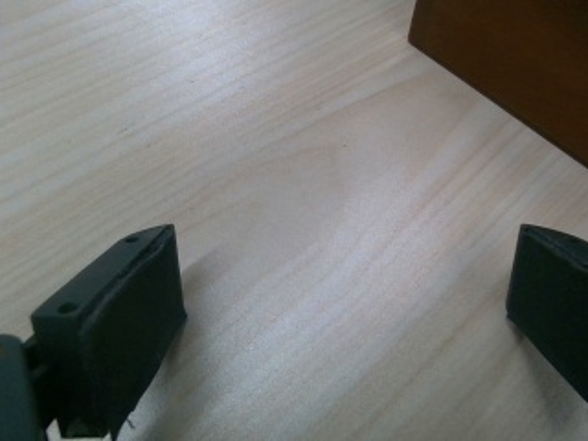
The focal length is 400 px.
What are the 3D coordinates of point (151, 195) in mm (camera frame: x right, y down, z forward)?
(-45, -8, 127)

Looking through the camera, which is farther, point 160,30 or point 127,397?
point 160,30

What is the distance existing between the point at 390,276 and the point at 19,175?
120mm

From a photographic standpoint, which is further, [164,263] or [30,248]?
[30,248]

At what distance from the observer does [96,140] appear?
13.5 centimetres

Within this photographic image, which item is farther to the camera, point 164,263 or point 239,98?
point 239,98

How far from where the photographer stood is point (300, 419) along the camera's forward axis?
100 millimetres

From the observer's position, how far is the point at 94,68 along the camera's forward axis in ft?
0.492

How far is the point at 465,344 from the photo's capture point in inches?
4.27

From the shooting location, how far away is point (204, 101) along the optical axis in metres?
0.145

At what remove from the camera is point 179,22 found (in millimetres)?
161

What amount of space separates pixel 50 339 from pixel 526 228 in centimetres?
9.6

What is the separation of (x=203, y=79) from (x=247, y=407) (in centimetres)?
11.3

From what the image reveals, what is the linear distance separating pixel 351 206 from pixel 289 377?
55 mm

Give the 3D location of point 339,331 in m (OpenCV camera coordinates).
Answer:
(0.013, 0.031, 0.110)

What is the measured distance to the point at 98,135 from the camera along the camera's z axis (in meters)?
0.136

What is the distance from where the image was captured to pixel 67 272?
0.115 metres

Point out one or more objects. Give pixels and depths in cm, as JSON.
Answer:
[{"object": "box wall", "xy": [577, 83], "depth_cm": 12.1}]
